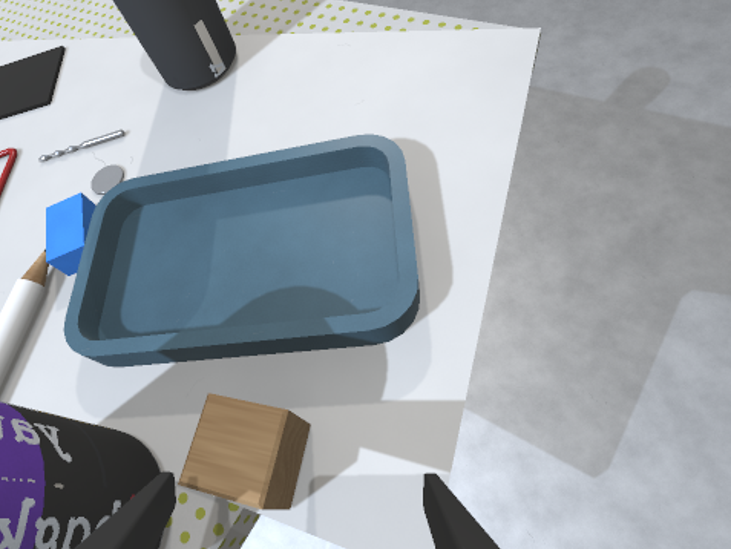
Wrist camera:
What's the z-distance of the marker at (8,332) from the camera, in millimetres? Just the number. 204
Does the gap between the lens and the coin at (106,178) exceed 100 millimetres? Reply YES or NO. YES.
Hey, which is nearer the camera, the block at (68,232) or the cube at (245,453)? cube
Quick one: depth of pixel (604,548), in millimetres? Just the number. 696
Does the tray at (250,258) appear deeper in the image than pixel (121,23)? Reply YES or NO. NO.
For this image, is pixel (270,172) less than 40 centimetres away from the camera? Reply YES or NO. YES.
